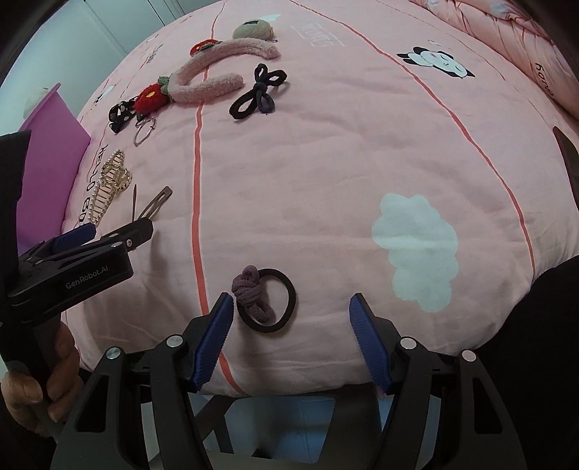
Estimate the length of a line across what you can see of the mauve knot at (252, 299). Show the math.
Physical size ~ 3.1 cm
Edge pixels: (242, 273), (261, 322)
Size in pixels = sqrt((261 - 242)**2 + (322 - 273)**2) = 53 px
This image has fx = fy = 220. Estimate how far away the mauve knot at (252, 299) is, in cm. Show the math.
Distance = focal length * physical size / size in pixels = 220 * 3.1 / 53 = 12.9 cm
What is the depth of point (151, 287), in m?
0.151
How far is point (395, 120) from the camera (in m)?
0.152
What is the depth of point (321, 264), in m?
0.130
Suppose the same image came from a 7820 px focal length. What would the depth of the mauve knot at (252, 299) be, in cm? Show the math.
Distance = focal length * physical size / size in pixels = 7820 * 3.1 / 53 = 457.4 cm
